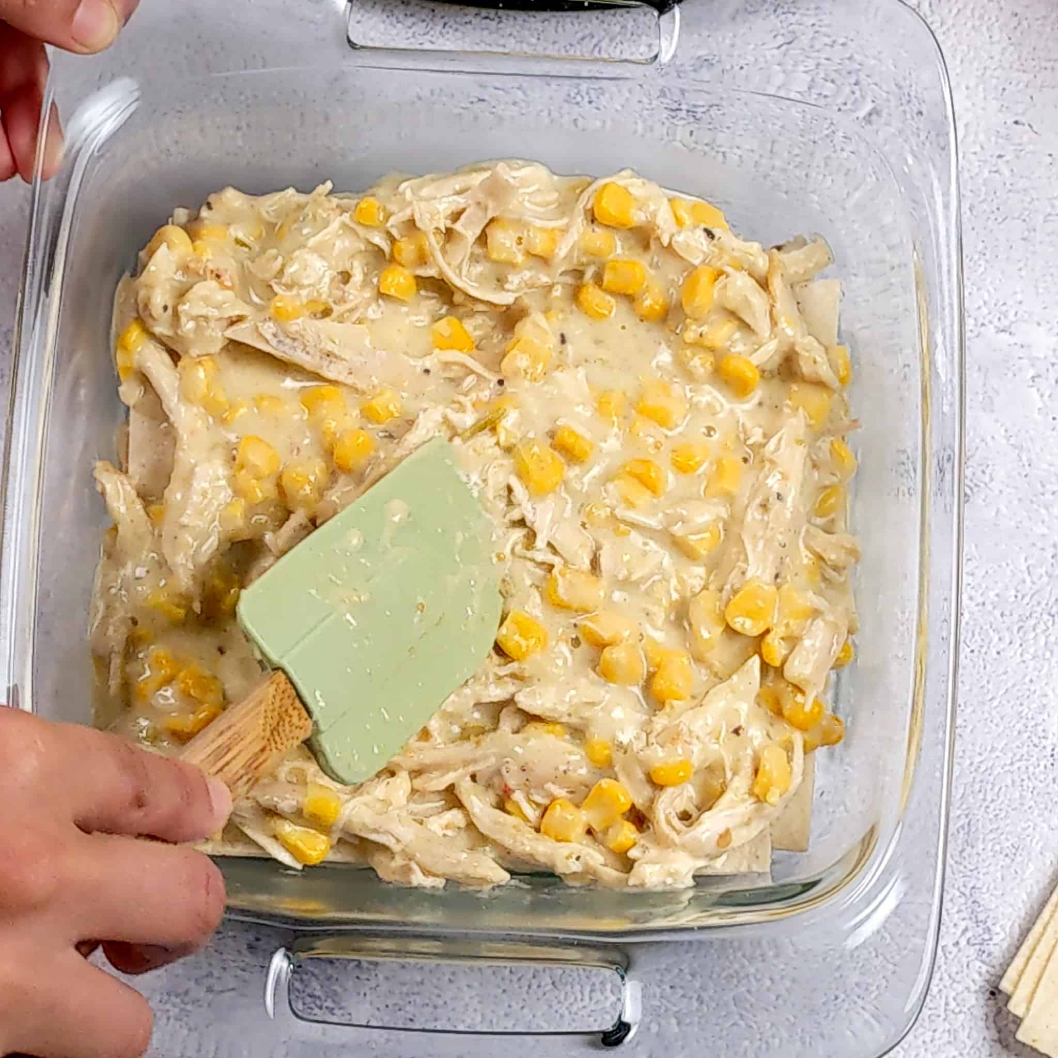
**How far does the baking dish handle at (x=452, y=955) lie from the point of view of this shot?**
43.7 cm.

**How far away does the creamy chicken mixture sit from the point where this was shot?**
Close to 43.8 cm.

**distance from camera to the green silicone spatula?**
Close to 39.5 cm.

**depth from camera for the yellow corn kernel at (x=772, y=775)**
The yellow corn kernel at (x=772, y=775) sits about 42.7 cm away.

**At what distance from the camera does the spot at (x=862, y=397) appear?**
The depth is 45.4 cm.

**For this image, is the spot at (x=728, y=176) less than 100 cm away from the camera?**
Yes

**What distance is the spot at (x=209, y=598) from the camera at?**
It's roughly 43.4 cm from the lens.

